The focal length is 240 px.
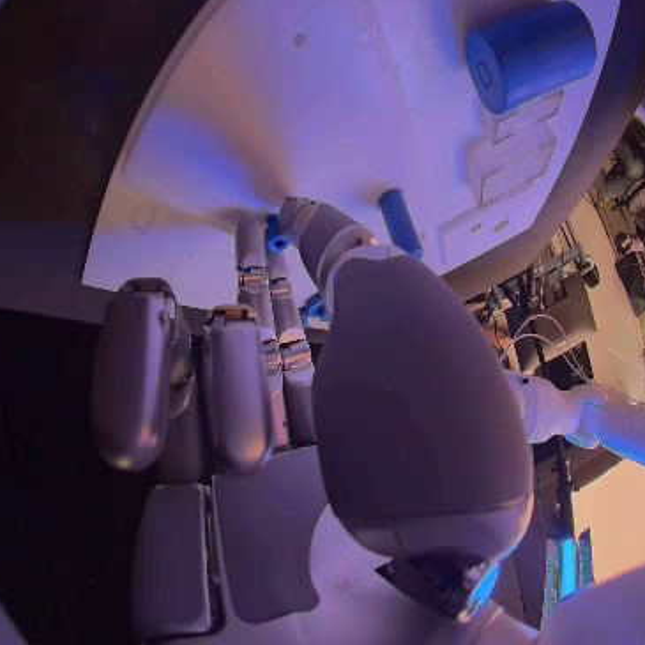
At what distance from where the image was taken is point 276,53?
0.07 meters

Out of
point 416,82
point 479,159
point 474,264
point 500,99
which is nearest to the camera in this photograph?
point 500,99

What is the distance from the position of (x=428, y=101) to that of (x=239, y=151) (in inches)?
3.86

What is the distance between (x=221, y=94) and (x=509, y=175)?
0.19m

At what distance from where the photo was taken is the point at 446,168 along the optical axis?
0.14 m

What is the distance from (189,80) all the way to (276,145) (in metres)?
0.05

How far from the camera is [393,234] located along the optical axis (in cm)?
13.3

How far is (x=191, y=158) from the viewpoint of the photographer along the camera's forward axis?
0.09 meters

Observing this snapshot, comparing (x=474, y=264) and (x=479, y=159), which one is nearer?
(x=479, y=159)

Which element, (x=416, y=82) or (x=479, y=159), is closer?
(x=416, y=82)

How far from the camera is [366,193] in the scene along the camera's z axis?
0.15 metres

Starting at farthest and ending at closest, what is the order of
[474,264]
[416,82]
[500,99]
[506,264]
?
[506,264] > [474,264] > [416,82] > [500,99]

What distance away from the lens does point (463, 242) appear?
253mm

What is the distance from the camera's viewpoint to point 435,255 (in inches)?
10.25

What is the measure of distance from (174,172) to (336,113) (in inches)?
3.19

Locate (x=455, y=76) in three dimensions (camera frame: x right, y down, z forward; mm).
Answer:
(66, -98, 82)

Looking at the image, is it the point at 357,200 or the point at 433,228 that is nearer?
the point at 357,200

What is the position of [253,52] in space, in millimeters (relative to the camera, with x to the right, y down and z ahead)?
(-26, -78, 62)

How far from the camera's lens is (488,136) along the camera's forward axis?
0.11m

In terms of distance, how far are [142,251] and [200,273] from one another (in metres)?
0.05

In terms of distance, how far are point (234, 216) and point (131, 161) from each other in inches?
2.50

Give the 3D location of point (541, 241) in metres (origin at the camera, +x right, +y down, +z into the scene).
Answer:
(0.485, -0.138, 0.377)

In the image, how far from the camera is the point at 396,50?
71 mm
